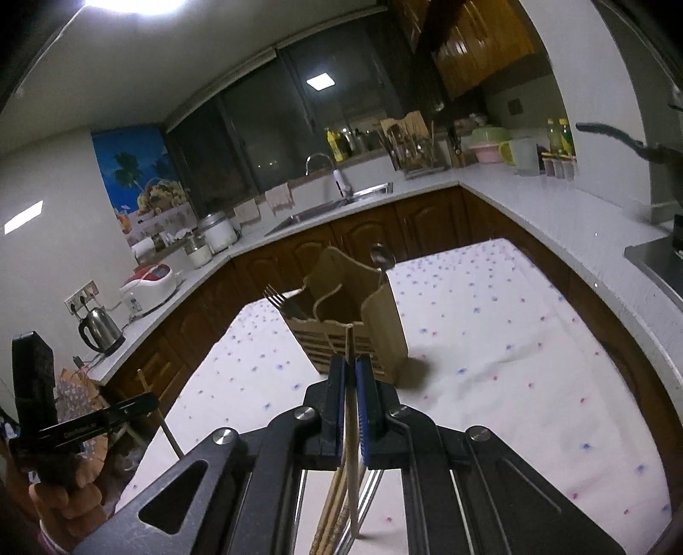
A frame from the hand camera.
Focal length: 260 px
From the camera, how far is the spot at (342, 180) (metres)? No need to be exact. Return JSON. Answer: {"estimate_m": 1.65}
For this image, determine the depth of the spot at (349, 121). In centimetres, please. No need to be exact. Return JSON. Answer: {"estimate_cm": 167}
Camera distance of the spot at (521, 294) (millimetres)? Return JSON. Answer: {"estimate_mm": 381}
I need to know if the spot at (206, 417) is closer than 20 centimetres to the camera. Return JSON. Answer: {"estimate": false}
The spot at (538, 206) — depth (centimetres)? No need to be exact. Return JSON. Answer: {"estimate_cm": 54}
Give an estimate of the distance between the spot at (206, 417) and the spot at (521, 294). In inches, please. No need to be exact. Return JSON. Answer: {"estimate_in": 24}
